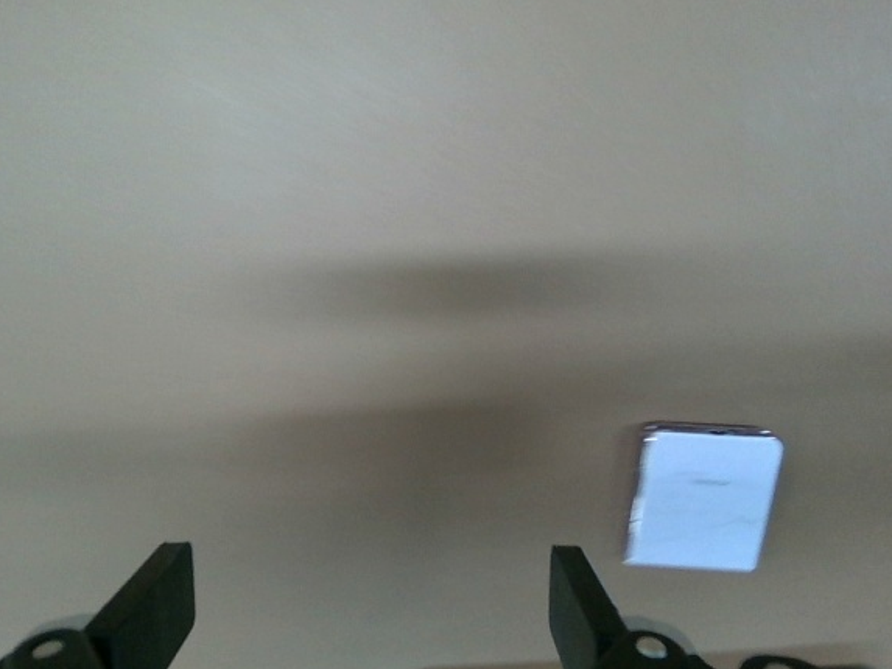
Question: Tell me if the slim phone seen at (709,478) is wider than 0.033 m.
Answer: yes

